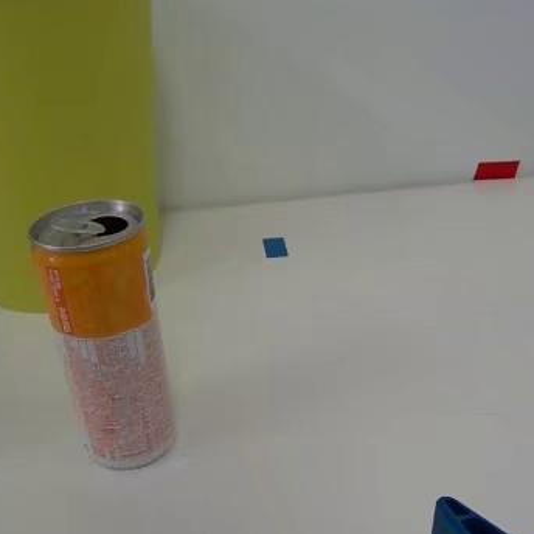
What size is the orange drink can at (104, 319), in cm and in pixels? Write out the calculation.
Physical size: about 13.6 cm
Endpoints: (81, 204), (134, 466)
Apparent size = sqrt((134 - 81)^2 + (466 - 204)^2) = 267 px
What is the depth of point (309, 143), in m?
0.595
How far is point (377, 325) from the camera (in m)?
0.424
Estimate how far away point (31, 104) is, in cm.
37.3
